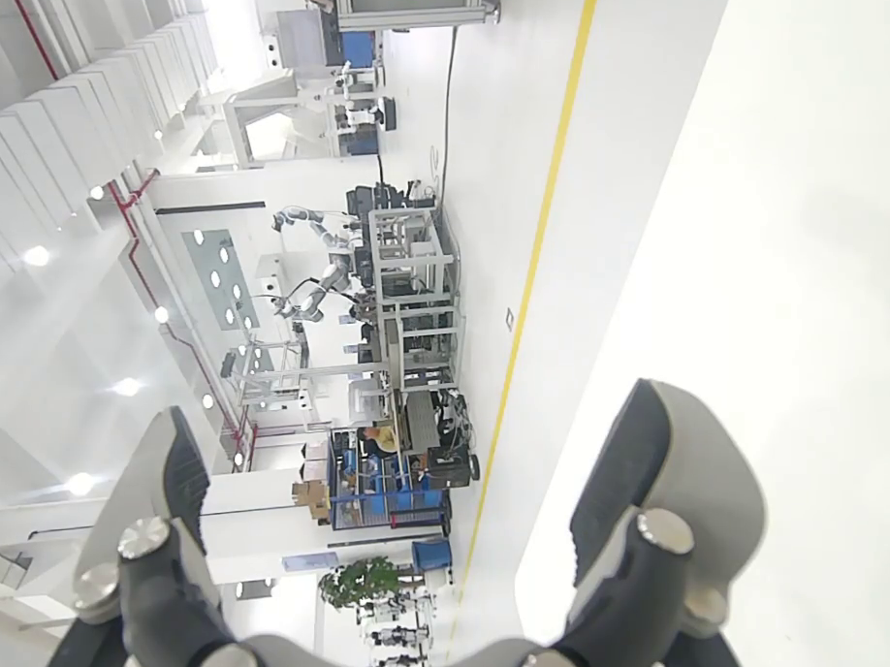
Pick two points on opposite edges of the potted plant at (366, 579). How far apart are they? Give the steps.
Actual size: about 109.6 cm
Edges: (320, 594), (396, 570)
Size in the image = sqrt((396 - 320)^2 + (594 - 570)^2) = 80 px
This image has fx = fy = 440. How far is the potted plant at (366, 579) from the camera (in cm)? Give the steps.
Distance from the camera = focal length * actual size / size in the image = 440 * 109.6 / 80 = 602.8 cm
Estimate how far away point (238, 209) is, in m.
6.535
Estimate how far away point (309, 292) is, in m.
4.193
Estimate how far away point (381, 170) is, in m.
6.249
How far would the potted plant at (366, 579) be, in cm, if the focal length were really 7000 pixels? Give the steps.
Distance from the camera = focal length * actual size / size in the image = 7000 * 109.6 / 80 = 9590.0 cm
